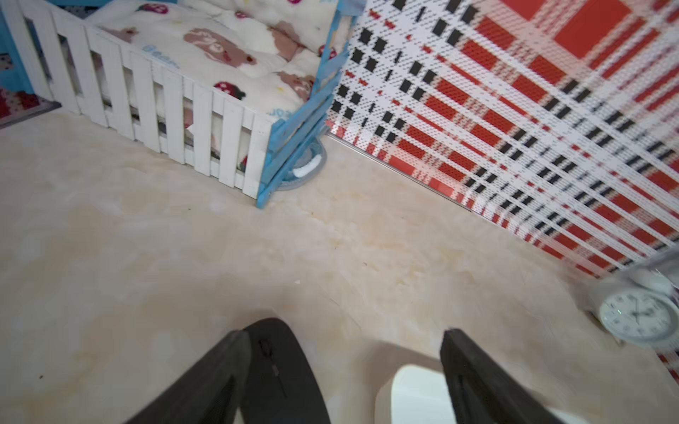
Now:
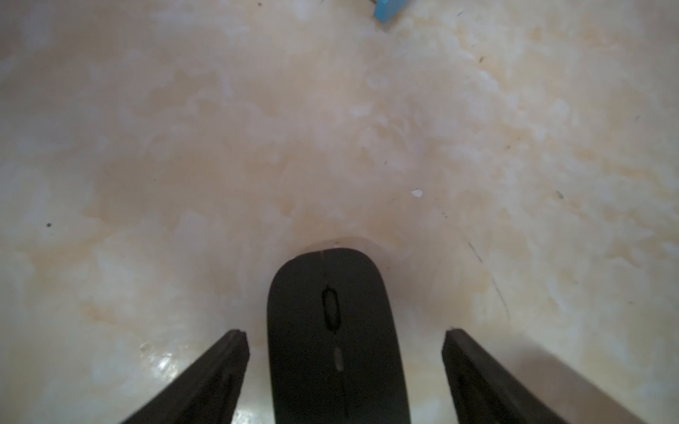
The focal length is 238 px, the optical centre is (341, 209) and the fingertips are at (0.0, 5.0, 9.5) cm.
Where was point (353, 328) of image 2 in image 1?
[280, 354]
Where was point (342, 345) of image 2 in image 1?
[276, 363]
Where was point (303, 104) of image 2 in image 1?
[224, 253]
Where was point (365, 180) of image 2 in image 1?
[268, 282]
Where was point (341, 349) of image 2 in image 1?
[276, 365]
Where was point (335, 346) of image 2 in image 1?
[272, 364]
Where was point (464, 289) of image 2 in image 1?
[334, 323]
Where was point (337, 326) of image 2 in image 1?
[270, 355]
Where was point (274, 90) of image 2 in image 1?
[206, 250]
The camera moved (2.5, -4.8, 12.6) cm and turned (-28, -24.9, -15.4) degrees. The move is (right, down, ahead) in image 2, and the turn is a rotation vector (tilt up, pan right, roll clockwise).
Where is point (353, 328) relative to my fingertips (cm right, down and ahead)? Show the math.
In image 1: (280, 354)
Lens distortion: small
Corrected for the turn = (280, 354) rotated by (28, 24.9, 15.4) degrees = (371, 216)
Shift in y = 216 - 328 = -112 px
Pixels from centre = 216 - 209 = 7 px
Depth = (focal length · move down - pixels from centre · move ahead) / shift = (238 · (-4.8) - 7 · 12.6) / (-112) = (-1142.4 - 88.2) / (-112) = -1230.6 / (-112) = 11.0 cm
Right of the camera ≈ 0.6 cm
Down from the camera ≈ 5.1 cm
From the fingertips = (right, down, depth) - fingertips = (0.6, 5.1, 11.0) - (0.0, 5.0, 9.5) = (0.6, 0.1, 1.5) cm
If I closed now, would that point be between the fingertips? maybe
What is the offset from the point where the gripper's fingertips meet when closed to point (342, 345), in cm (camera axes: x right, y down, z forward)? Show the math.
In image 1: (276, 363)
Lens distortion: small
Corrected for the turn = (276, 363) rotated by (28, 24.9, 15.4) degrees = (366, 221)
Shift in y = 221 - 345 = -124 px
Pixels from centre = 221 - 209 = 12 px
Depth = (focal length · move down - pixels from centre · move ahead) / shift = (238 · (-4.8) - 12 · 12.6) / (-124) = (-1142.4 - 151.2) / (-124) = -1293.6 / (-124) = 10.4 cm
Right of the camera ≈ 0.1 cm
Down from the camera ≈ 5.6 cm
From the fingertips = (right, down, depth) - fingertips = (0.1, 5.6, 10.4) - (0.0, 5.0, 9.5) = (0.1, 0.6, 0.9) cm
If I closed now, would that point be between the fingertips? maybe
